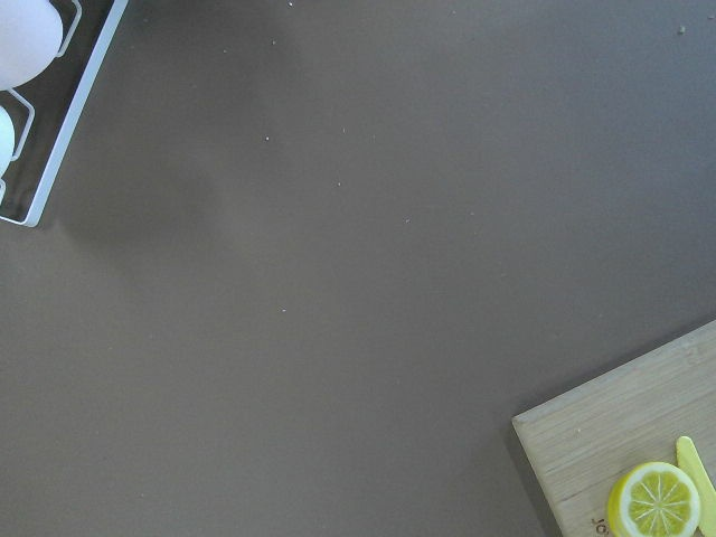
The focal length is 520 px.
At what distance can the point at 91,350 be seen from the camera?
1.287 ft

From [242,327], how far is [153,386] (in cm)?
7.9

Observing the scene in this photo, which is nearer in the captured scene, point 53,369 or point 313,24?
point 53,369

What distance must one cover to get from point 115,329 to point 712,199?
480mm

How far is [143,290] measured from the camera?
0.398 m

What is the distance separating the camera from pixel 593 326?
40.4 centimetres

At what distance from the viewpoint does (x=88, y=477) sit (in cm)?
38.4

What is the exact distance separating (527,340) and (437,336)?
0.228ft

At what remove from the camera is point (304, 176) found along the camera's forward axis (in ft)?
1.342

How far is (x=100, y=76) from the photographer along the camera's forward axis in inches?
16.21

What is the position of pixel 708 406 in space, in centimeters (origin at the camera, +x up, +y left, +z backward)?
(-10.1, -26.0, -38.3)

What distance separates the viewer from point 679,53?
0.427 m

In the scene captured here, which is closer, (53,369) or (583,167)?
(53,369)

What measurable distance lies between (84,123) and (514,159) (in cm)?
34.1

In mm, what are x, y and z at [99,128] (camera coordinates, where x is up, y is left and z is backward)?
(112, 204, -408)

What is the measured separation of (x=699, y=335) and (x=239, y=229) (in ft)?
1.178

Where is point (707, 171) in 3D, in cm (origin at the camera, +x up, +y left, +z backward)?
(8.0, -28.3, -41.8)

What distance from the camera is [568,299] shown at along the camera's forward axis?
40.6 cm

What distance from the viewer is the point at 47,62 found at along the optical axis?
0.328 metres

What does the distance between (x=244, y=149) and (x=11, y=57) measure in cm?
15.8
